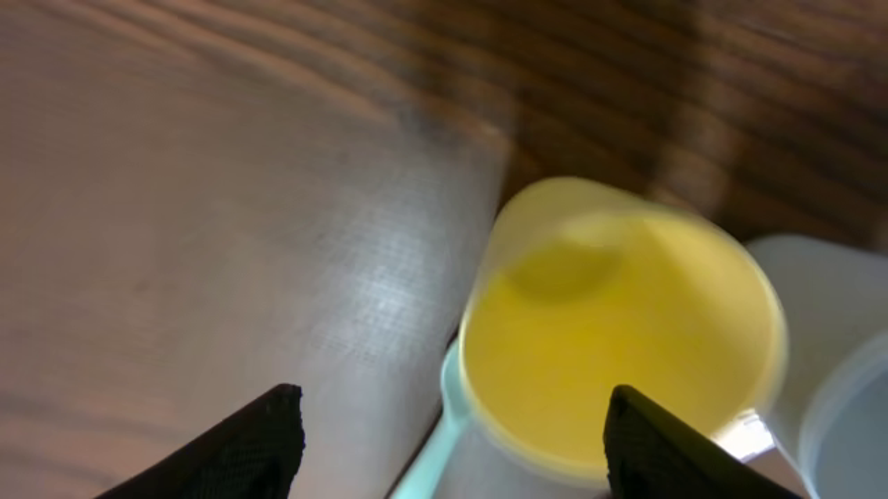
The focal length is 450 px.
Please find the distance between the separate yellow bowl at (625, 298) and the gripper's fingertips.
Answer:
~10.0cm
